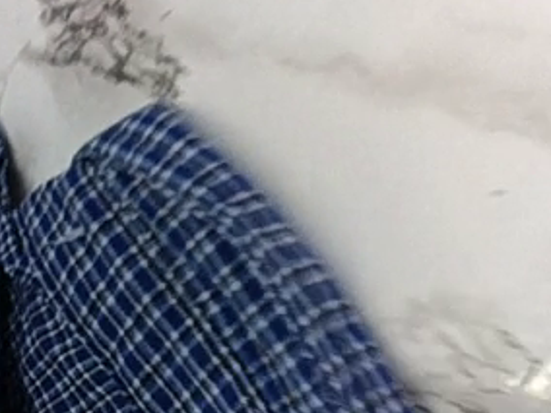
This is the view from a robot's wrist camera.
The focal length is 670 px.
what depth is the point at (420, 243) at
Answer in inches.
approximately 5.0 inches
Distance of the point at (224, 375) from the lens, in inches?
approximately 5.5 inches
depth from camera for the point at (449, 297)
Answer in inches.
approximately 4.8 inches
If you stretched a string from the point at (449, 297) straight to the point at (420, 243), how long would it be, in inches?
approximately 0.5 inches
What is the direct line distance between the point at (274, 272) and the point at (293, 185), in inches?
approximately 0.8 inches
I want to know how far the point at (293, 185) is from the camera. Answer in inches.
approximately 5.6 inches
